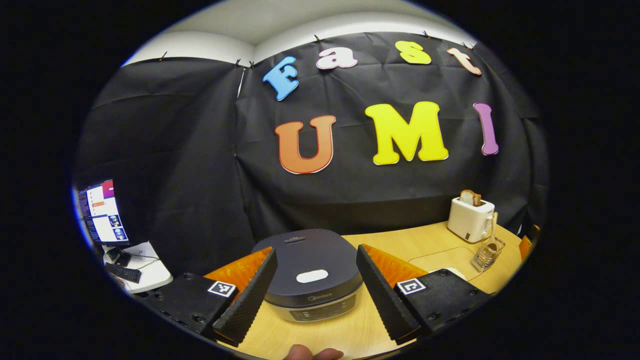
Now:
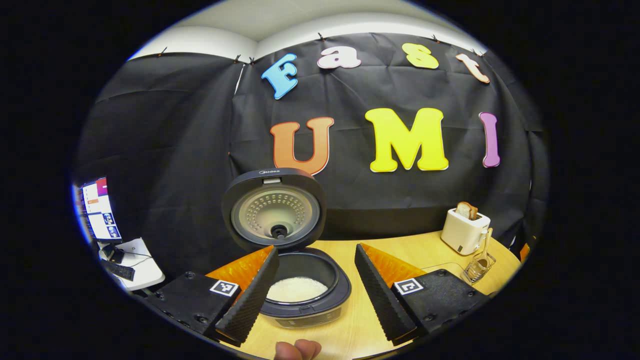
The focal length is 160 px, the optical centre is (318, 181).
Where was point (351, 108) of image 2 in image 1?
[351, 106]
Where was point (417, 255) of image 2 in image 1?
[425, 244]
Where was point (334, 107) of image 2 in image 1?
[335, 106]
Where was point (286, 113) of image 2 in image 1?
[289, 113]
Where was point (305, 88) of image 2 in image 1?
[306, 89]
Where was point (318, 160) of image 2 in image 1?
[322, 156]
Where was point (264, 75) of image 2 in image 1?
[265, 78]
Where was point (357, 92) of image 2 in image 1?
[356, 90]
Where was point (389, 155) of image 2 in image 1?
[391, 148]
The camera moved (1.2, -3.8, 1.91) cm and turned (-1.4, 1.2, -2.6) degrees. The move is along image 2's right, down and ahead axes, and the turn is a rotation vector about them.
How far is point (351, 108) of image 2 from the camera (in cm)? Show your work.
In image 1: (351, 106)
Lens distortion: too large to triangulate
Depth ≈ 59.2 cm
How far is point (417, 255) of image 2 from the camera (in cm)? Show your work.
In image 1: (425, 244)
Lens distortion: too large to triangulate
Depth ≈ 46.2 cm
